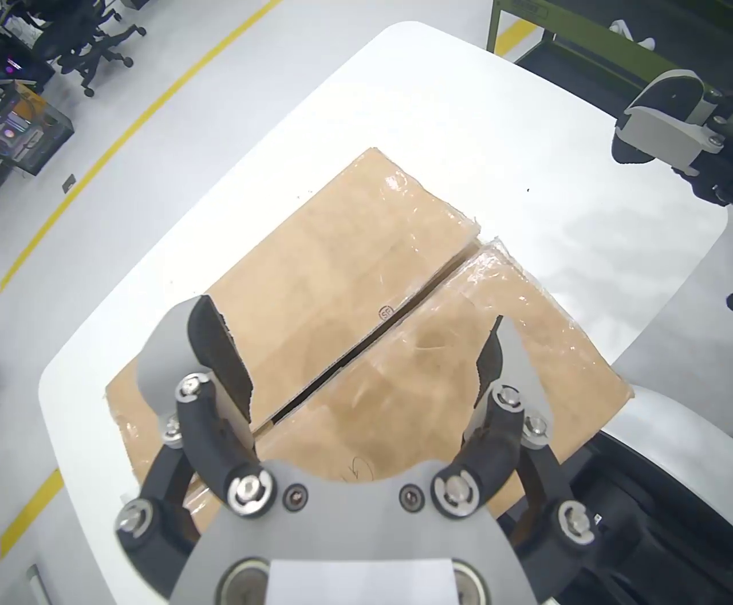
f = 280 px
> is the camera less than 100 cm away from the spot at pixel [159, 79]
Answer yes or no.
No
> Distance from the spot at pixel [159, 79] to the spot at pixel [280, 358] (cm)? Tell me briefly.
Approximately 244.7 cm.
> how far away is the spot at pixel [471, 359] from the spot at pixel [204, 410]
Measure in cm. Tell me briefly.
Roughly 12.8 cm.
